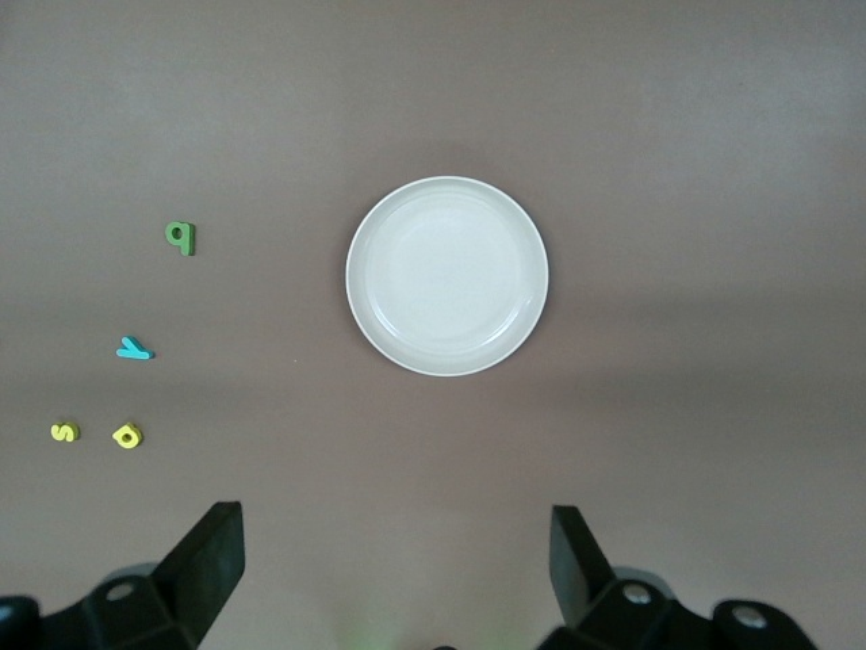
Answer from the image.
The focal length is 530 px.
The beige plate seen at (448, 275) appears at a camera distance of 53 cm.
The left-right offset of the beige plate with respect to the end effector is 3 cm right.
Viewed through the wrist-mounted camera, the beige plate is displaced vertically from the gripper's boresight by 7 cm up.
